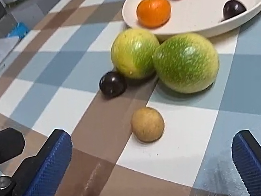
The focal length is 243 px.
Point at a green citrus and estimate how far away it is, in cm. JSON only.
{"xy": [186, 63], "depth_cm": 17.9}
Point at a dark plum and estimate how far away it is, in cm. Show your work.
Position in the image: (112, 84)
Edge pixels: (104, 74), (121, 95)
Apparent span = sqrt((121 - 104)^2 + (95 - 74)^2) = 27 px
True span ≈ 2.6 cm
Distance from the camera = focal length * true span / apparent span = 243 * 2.6 / 27 = 23.4 cm
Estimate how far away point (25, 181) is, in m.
0.07
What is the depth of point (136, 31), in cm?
22.4
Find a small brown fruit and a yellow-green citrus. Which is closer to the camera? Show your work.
Small brown fruit: pixel (148, 124), depth ≈ 17.6 cm
Yellow-green citrus: pixel (135, 53), depth ≈ 21.3 cm
Depths: 17.6 < 21.3
Answer: small brown fruit
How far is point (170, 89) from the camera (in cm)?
22.2
